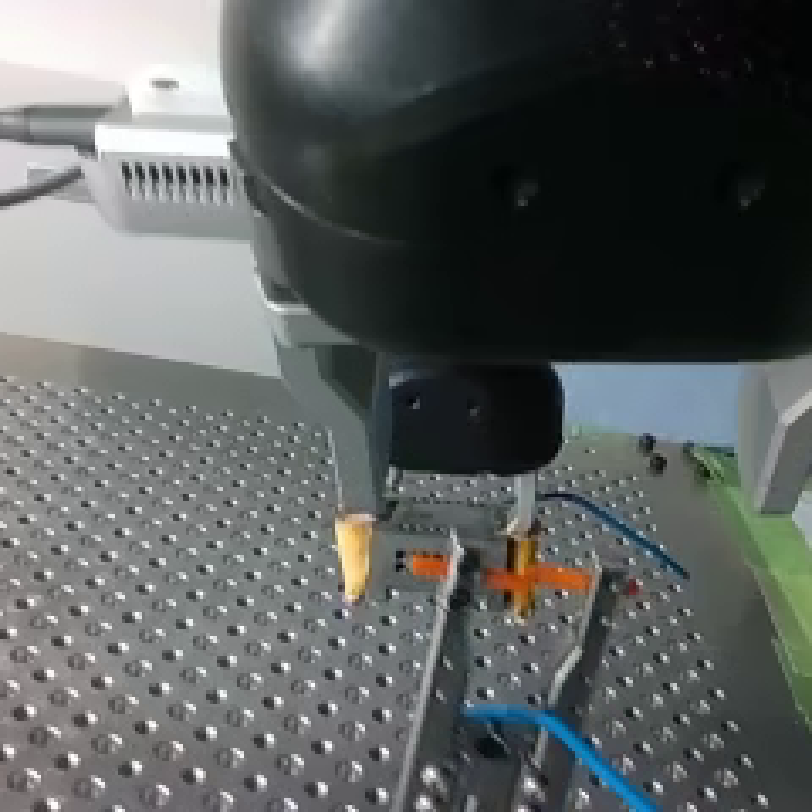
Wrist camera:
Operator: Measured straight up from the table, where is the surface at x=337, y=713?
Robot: 0.0 centimeters
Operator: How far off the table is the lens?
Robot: 25.4 centimeters
